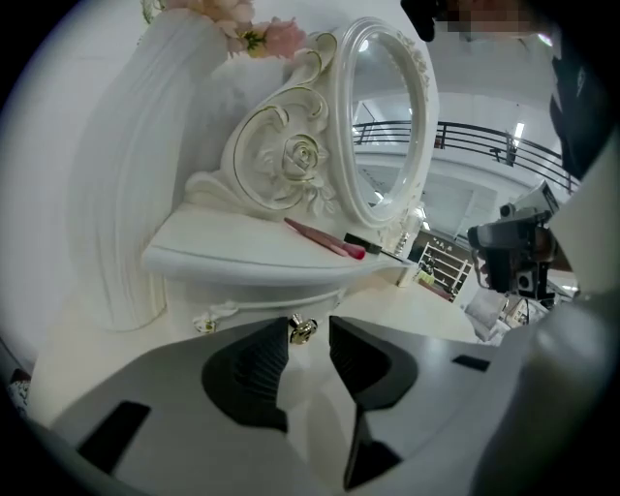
How far into the scene is the spot at [264, 188], counting from the camera (meters)? A rough figure will do.
Answer:
Approximately 0.17 m
How far back from the lens is the spot at [418, 303] (meters)? A rough figure will do.
Answer:
Approximately 0.37 m
distance from camera to the spot at [412, 302] (meters)? A rough figure will do.
Answer:
Approximately 0.36 m
How much further away from here is the spot at [374, 129] than the spot at [216, 171] (meters)? A rough figure will do.
Answer:
Approximately 2.91 m
The spot at [292, 175] closer than the spot at [382, 301]? Return a boolean.
Answer:
True
